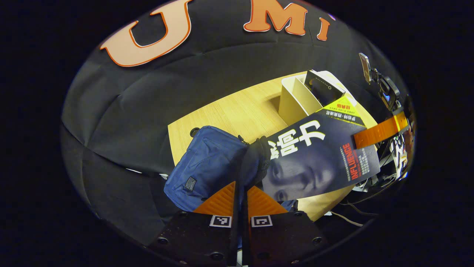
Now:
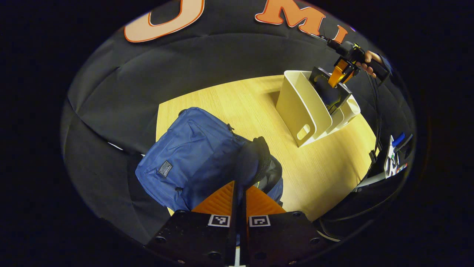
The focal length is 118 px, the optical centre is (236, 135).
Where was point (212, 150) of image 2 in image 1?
[228, 160]
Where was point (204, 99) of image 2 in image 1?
[210, 114]
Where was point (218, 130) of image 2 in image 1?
[231, 142]
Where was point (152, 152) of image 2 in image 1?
[176, 171]
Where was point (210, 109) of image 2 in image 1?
[218, 123]
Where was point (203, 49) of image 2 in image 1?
[200, 68]
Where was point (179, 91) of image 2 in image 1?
[185, 109]
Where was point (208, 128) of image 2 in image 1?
[222, 143]
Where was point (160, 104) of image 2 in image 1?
[168, 125]
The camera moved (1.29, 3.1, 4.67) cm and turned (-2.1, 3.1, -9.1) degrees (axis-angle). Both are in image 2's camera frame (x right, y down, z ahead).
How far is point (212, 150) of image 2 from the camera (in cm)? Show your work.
In image 1: (228, 160)
Lens distortion: small
With the camera's turn undone = (228, 160) rotated by (2.1, -3.1, 9.1) degrees = (218, 154)
Parallax in x = 218 − 212 = 6 px, too small to triangulate
Depth by eye ≈ 32.4 cm
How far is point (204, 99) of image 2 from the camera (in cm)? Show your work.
In image 1: (210, 114)
Lens distortion: too large to triangulate
Depth by eye ≈ 54.0 cm
